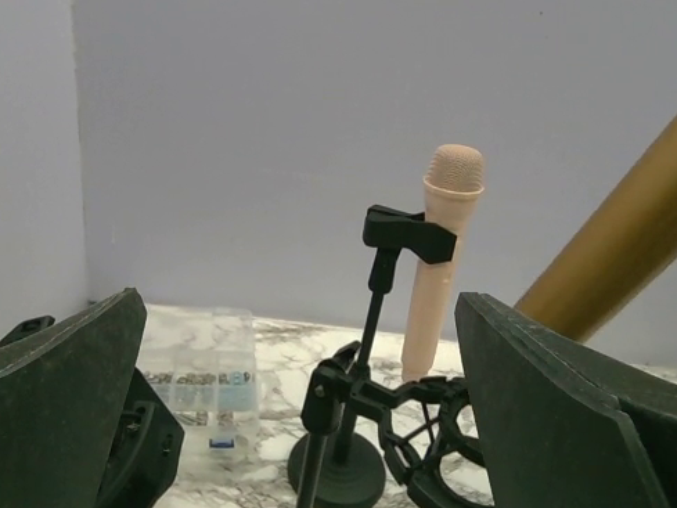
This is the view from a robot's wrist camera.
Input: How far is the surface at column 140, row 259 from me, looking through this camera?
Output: 80.7 cm
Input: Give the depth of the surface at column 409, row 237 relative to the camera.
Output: 46.5 cm
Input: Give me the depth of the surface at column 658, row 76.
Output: 70.0 cm
